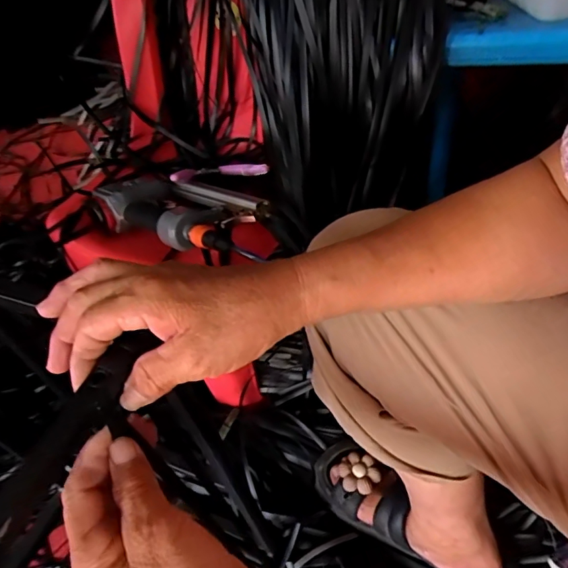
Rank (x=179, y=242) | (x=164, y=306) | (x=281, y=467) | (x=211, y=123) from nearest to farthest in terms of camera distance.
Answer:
1. (x=164, y=306)
2. (x=179, y=242)
3. (x=281, y=467)
4. (x=211, y=123)

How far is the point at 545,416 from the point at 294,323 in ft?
0.655

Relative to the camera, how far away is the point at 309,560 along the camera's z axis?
61.7 cm

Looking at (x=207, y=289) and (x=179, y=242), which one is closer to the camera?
(x=207, y=289)

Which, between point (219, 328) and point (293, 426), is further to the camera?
point (293, 426)

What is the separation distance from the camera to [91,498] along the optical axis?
260 millimetres

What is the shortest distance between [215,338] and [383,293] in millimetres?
106

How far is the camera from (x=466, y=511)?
49.8 centimetres

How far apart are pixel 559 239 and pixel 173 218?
16.99 inches

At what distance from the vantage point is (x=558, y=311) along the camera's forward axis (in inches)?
13.09

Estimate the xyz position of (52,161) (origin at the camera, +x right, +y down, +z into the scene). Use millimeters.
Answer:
(-791, -420, 1612)

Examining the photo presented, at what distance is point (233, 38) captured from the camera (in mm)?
725

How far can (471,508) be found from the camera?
1.647 ft

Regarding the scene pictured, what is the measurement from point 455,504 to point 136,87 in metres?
0.780

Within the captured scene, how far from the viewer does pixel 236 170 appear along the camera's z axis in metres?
0.743

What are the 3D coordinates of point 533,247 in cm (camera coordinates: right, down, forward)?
(16.1, -2.4, 30.4)

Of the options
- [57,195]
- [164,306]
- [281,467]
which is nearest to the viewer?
[164,306]

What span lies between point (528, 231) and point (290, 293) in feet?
0.541

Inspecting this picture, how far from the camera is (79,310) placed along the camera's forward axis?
28.0cm

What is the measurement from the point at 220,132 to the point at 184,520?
68.2 centimetres

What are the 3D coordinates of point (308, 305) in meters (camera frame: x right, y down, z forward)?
(0.014, 0.012, 0.269)

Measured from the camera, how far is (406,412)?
381mm

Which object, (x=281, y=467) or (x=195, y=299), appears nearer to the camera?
(x=195, y=299)
